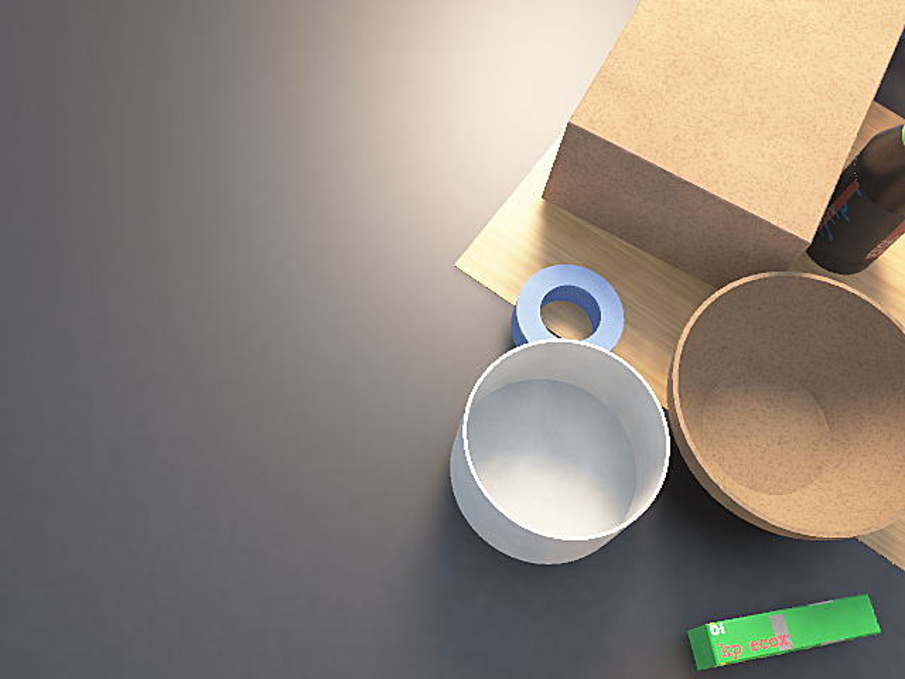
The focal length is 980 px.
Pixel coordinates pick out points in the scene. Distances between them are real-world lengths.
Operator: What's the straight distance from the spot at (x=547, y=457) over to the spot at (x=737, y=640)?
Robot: roughly 0.12 m
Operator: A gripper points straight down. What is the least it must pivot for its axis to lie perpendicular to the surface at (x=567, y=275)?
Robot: roughly 0°
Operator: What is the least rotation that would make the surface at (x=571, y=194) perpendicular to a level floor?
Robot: roughly 0°
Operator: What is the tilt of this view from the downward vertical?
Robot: roughly 24°
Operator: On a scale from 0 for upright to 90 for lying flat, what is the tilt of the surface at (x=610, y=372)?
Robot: roughly 0°
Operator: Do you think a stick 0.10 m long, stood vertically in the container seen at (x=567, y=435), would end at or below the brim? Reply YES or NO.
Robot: NO
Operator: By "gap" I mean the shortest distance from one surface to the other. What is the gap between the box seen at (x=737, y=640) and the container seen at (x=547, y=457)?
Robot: roughly 0.06 m
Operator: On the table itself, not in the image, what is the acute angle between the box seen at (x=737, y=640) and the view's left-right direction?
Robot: roughly 11°
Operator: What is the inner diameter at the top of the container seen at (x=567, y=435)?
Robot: roughly 0.09 m
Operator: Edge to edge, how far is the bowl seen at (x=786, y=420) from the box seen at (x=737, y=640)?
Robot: roughly 0.03 m
